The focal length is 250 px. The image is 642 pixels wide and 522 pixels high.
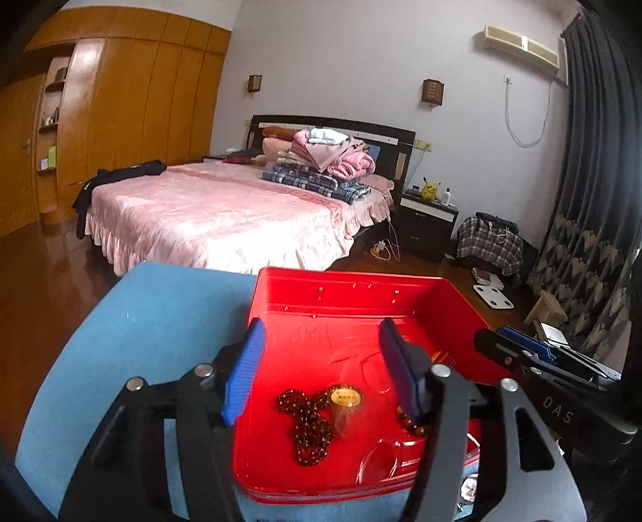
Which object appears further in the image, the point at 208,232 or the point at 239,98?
the point at 239,98

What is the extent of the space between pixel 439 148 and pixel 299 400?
2.365 metres

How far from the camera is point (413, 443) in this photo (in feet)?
0.539

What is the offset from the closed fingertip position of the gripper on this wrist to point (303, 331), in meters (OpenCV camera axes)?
(-0.023, 0.046, 0.157)

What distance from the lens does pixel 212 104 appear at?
279.3 centimetres

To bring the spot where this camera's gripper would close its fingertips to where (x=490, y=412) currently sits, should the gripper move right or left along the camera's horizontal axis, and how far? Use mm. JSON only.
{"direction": "right", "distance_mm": 54}

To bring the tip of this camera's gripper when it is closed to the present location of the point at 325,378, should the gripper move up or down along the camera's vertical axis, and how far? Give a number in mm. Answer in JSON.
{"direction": "down", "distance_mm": 80}

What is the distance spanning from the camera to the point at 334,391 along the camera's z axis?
20.3 cm

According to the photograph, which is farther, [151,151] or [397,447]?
[151,151]

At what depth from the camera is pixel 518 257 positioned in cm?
163.7

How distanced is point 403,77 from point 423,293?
2446 millimetres

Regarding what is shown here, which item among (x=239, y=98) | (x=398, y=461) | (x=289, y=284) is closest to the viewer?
(x=398, y=461)

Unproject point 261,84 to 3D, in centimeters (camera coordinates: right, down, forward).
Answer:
(-77.0, -226.0, 244.8)

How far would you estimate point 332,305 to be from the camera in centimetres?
31.1

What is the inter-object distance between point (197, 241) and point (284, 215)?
0.379 m

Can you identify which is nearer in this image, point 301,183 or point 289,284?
point 289,284

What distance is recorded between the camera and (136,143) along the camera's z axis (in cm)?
205.7

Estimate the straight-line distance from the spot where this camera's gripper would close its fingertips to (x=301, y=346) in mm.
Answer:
147

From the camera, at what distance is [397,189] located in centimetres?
217.0

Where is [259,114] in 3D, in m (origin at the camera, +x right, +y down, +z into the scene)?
(-0.799, -1.868, 2.612)

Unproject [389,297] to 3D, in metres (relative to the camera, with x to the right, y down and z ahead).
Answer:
(0.089, 0.045, 0.317)

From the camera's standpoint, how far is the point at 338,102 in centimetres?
217.7

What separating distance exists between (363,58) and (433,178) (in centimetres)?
147.0

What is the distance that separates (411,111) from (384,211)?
1084mm

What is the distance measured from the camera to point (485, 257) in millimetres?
1778

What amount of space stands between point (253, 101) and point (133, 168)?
6.653 feet

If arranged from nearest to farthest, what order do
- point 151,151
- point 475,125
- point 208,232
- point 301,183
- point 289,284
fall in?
point 289,284 < point 208,232 < point 301,183 < point 475,125 < point 151,151
